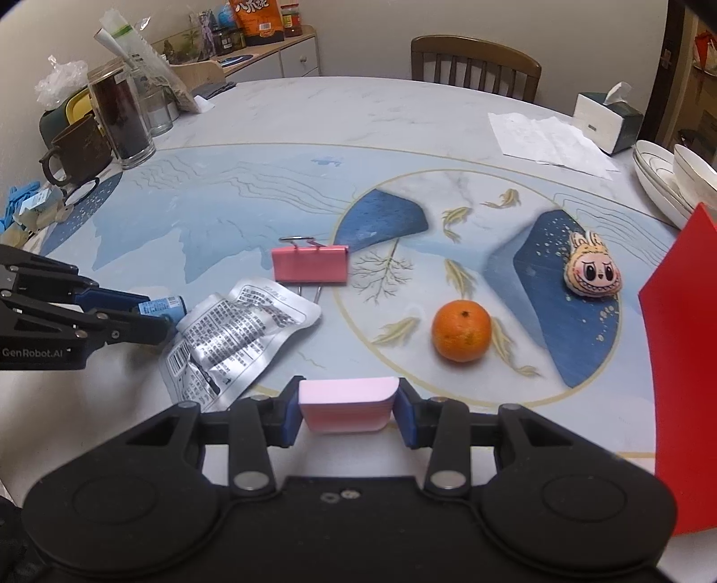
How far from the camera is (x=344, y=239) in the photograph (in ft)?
0.864

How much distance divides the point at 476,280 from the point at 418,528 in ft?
0.689

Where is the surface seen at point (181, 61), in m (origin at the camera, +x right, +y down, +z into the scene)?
(-0.495, -0.712, 0.681)

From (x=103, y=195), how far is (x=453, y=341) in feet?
1.593

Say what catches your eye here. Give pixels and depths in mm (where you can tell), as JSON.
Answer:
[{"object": "mug", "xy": [81, 148]}, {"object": "silver foil packet", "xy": [242, 334], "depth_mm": 199}, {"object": "small bunny-face toy", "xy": [592, 271], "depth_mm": 201}, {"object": "red board", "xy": [681, 359]}, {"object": "pink binder clip", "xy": [310, 265], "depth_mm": 225}]

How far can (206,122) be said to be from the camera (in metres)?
0.463

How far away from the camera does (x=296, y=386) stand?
0.408 feet

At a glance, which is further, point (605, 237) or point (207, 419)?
point (605, 237)

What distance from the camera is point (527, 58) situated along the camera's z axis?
0.729 meters

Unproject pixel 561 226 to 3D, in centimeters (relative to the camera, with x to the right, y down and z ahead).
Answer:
(19.8, -7.5, 26.5)

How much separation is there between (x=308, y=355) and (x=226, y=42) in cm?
115.1

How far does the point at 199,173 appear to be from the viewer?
1.162ft

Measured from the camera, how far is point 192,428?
0.075 meters

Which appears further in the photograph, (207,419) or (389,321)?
(389,321)

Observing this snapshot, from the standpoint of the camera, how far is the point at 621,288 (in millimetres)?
221

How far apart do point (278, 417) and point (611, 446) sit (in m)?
0.201

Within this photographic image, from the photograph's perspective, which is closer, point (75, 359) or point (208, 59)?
point (75, 359)

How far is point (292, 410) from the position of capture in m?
0.109
